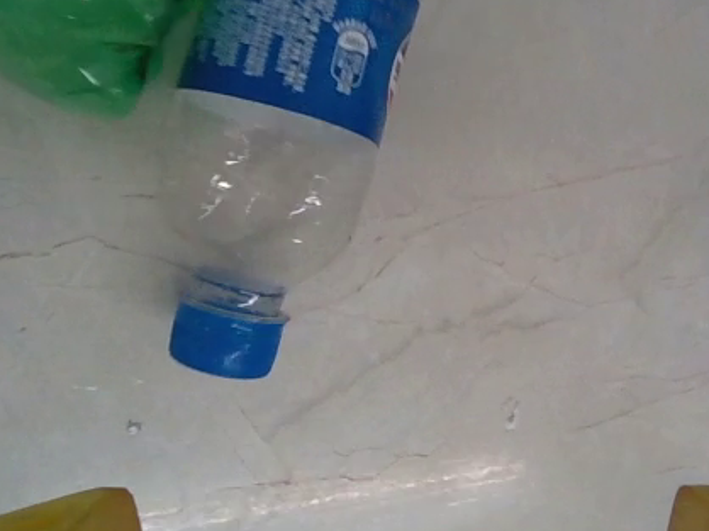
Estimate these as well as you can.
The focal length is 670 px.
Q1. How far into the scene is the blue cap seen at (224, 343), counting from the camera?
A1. around 18.1cm

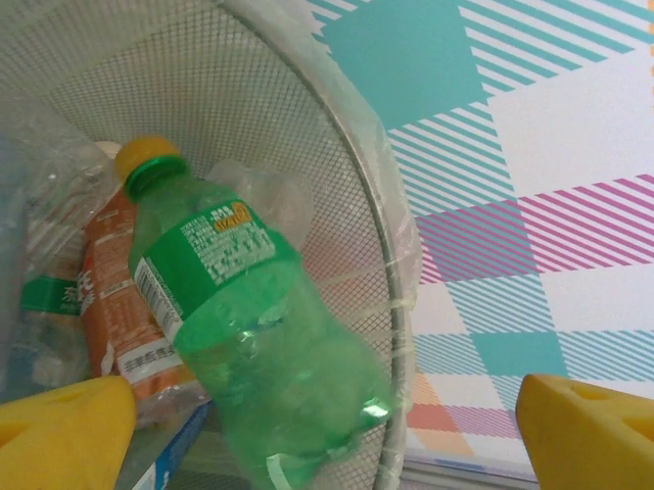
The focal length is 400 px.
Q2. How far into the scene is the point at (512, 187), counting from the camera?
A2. around 31.0cm

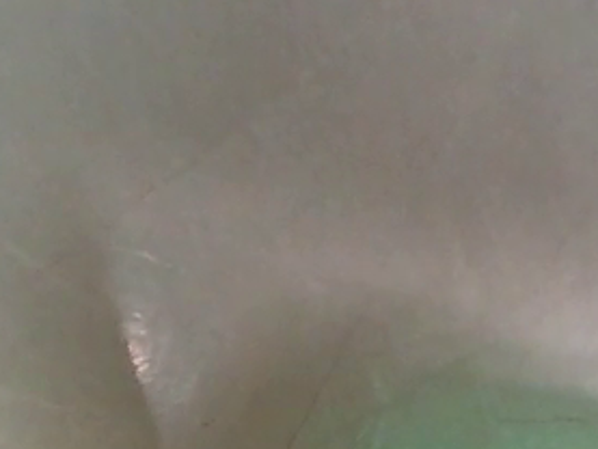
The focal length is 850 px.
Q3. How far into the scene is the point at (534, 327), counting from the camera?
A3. around 9.9cm

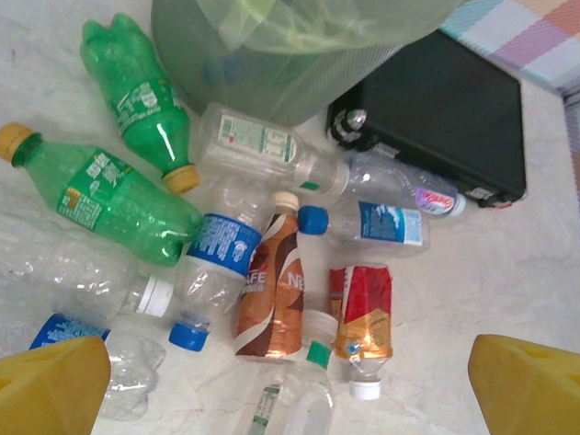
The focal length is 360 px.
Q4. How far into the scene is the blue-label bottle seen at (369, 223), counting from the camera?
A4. around 37.7cm

